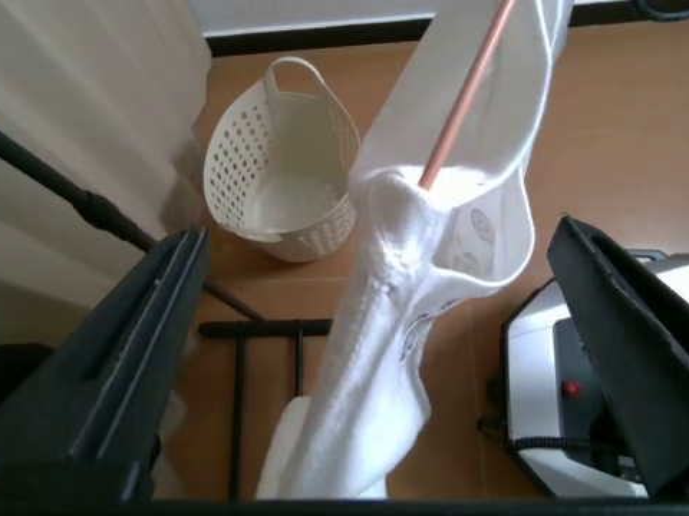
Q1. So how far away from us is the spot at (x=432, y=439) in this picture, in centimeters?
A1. 115.4 cm.

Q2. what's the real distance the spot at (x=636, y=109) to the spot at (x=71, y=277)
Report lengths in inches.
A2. 58.8 in.

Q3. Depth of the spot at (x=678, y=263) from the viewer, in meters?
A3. 0.968 m.

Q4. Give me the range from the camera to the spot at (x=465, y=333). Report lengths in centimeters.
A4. 122.4 cm.

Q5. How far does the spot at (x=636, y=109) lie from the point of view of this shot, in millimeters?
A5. 1323 mm.

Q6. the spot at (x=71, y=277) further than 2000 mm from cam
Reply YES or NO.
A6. NO.

